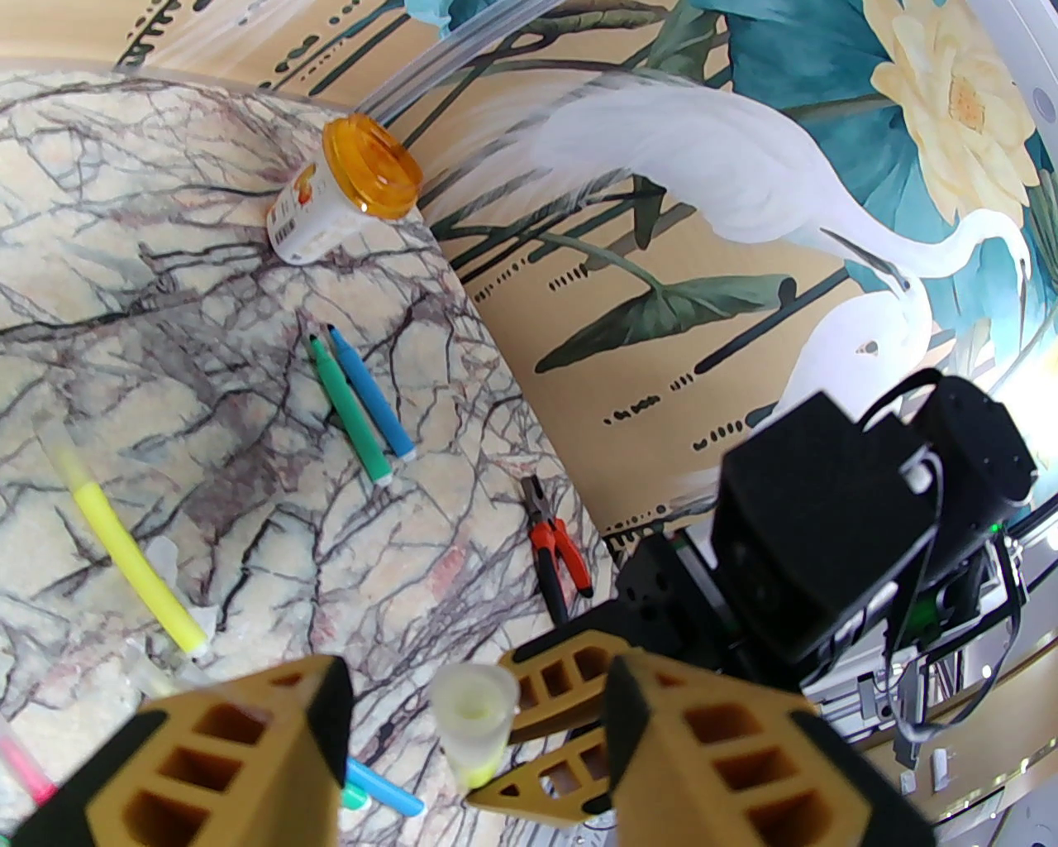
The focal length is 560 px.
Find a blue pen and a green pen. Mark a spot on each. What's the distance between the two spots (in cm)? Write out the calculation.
Blue pen: at (365, 386), depth ~ 41.3 cm
Green pen: at (332, 377), depth ~ 38.8 cm
Difference across the image ~ 2.0 cm
Depth difference = 41.3 - 38.8 = 2.5 cm
Total distance = sqrt(difference across the image**2 + depth difference**2) = sqrt(2.0**2 + 2.5**2) = 3.2 cm
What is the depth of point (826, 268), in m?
0.569
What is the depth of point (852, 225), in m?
0.540
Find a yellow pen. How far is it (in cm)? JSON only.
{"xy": [56, 442], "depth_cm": 19.8}
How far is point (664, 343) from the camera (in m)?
0.674
